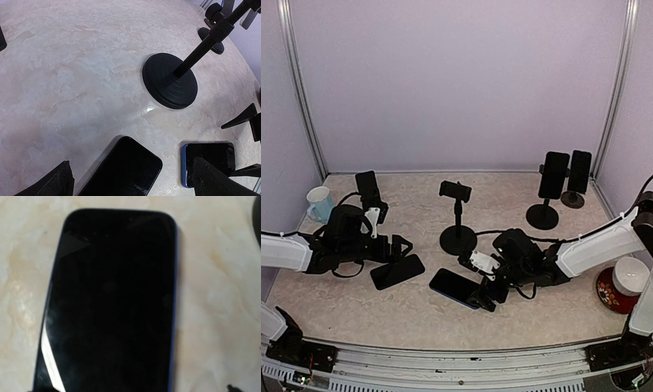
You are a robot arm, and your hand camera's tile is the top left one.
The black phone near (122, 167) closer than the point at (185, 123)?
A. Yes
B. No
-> A
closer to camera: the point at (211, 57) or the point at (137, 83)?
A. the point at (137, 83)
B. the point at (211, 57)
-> A
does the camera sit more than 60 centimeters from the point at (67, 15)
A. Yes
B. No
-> B
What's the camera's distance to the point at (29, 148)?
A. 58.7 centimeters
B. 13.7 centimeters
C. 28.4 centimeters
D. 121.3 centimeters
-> B
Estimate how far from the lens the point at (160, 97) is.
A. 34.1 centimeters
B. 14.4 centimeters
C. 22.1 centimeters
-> C
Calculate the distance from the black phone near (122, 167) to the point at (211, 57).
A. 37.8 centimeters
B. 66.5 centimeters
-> A
